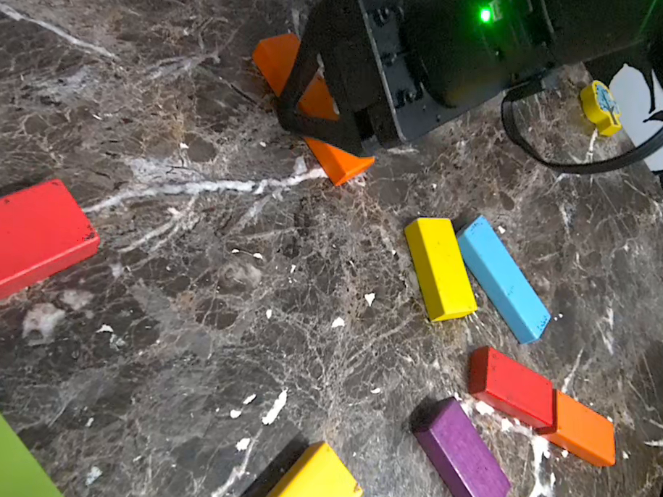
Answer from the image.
Q1. distance camera the surface at (195, 424)
Round it.
A1. around 21 centimetres

Q2. What's the distance from my viewpoint to the surface at (28, 21)? Round it.
A2. around 24 centimetres

Q3. Between the surface at (48, 14) and the surface at (649, 342), which is nearer the lens?
A3. the surface at (48, 14)

